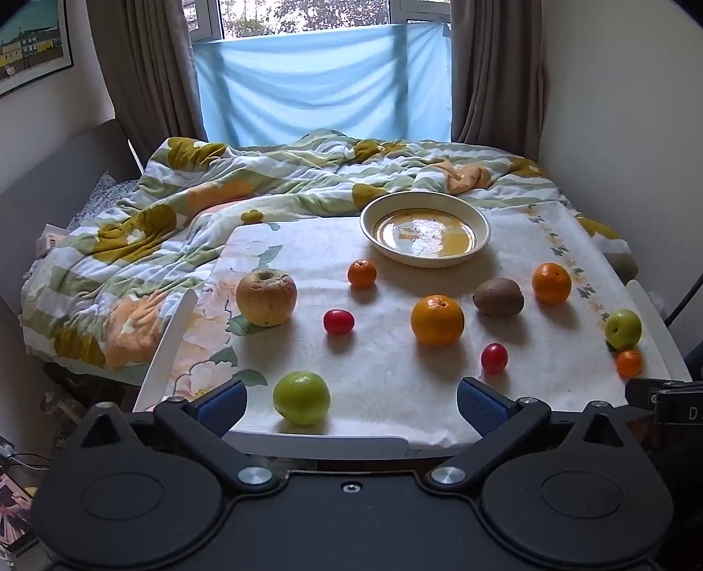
(1) Which is nearest the camera out of the surface at [248, 215] and the small white folding table @ [167, 347]?
Solution: small white folding table @ [167, 347]
(2) Estimate the true distance between the green apple @ [301, 398] and the surface at [182, 162]. Use cm. Digits only.
Solution: 113.0
(3) Range to the green apple @ [301, 398] (cm)? Digits only.
Solution: 27.0
(4) Say the depth of the surface at [90, 214]. Use cm. Digits only.
Solution: 92.6
(5) How far is the small white folding table @ [167, 347] from the surface at [581, 331] (cm)? Digits only.
Solution: 50.5
